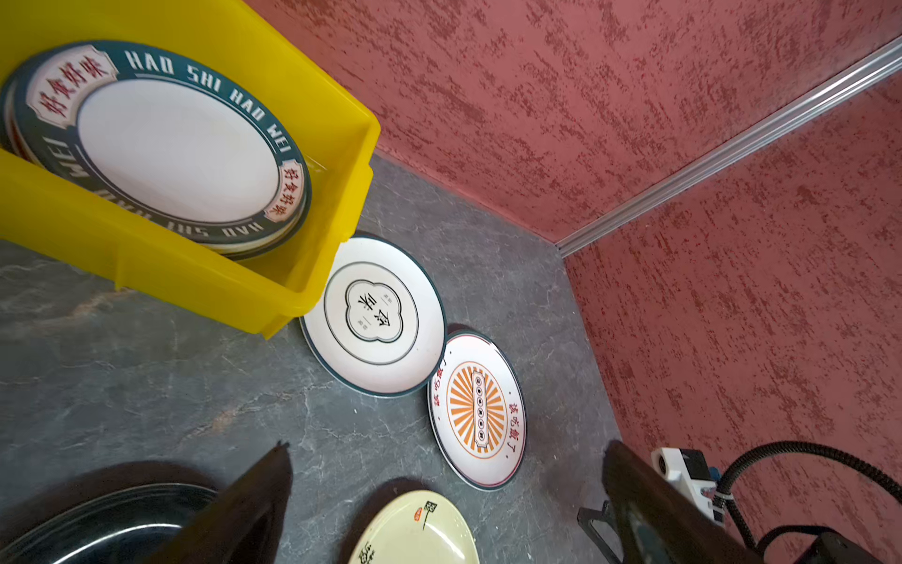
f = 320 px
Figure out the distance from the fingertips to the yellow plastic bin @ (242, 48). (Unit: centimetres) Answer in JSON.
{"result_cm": 39.1}
